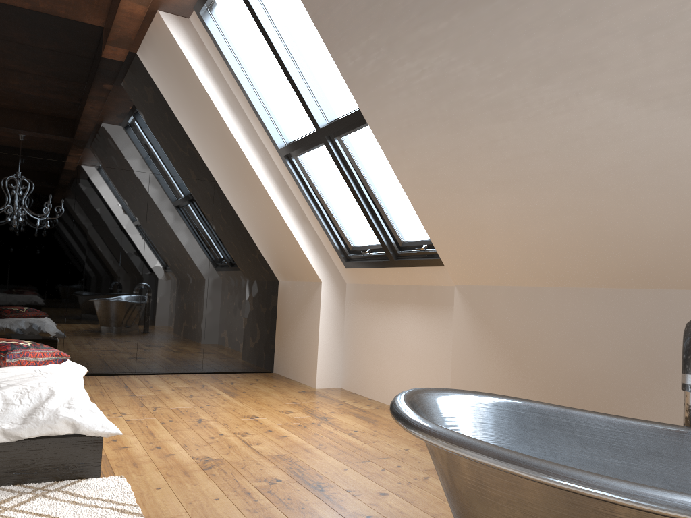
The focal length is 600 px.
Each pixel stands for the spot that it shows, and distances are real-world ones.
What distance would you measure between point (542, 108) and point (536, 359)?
138 cm

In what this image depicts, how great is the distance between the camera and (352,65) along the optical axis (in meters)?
3.40

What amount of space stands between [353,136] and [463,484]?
3124 millimetres

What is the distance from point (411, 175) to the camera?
11.7 ft

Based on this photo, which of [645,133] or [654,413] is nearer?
[645,133]

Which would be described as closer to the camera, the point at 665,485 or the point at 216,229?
the point at 665,485

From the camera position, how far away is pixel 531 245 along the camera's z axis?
3111 mm

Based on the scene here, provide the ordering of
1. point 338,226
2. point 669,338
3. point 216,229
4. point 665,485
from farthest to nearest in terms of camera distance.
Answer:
1. point 216,229
2. point 338,226
3. point 669,338
4. point 665,485

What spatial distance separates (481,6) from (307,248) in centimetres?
336

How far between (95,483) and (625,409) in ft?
7.90

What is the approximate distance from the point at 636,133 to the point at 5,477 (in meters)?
2.95

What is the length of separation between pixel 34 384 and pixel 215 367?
352cm

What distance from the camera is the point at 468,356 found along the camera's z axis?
12.2 ft

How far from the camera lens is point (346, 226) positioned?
5.28m

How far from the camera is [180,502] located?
8.21ft

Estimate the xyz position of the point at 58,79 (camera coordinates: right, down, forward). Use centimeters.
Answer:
(-270, -169, 562)

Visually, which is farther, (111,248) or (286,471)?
(111,248)

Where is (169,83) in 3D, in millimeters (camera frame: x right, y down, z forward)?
(-1694, -1688, 5745)

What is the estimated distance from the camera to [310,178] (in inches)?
207

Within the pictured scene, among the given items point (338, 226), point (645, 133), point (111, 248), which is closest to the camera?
point (645, 133)

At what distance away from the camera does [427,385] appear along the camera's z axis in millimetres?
4507

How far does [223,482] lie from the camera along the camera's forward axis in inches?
110

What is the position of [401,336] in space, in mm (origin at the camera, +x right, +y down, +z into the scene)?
(453, 629, 4873)
